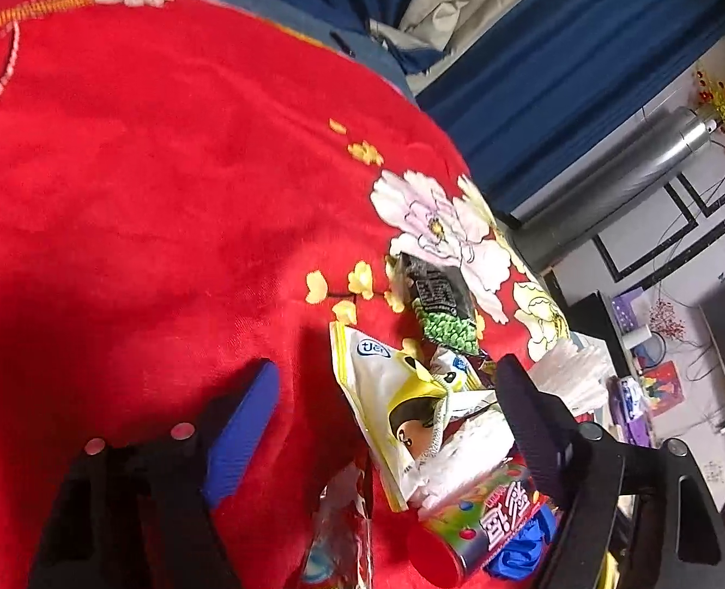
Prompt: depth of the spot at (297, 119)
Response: 0.234 meters

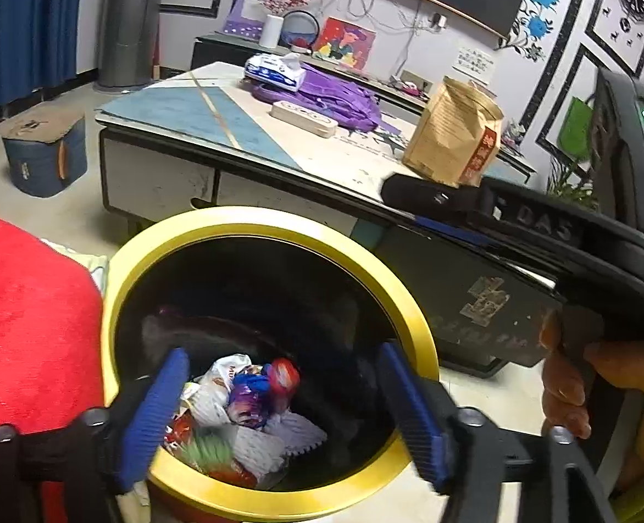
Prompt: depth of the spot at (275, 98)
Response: 0.815 meters

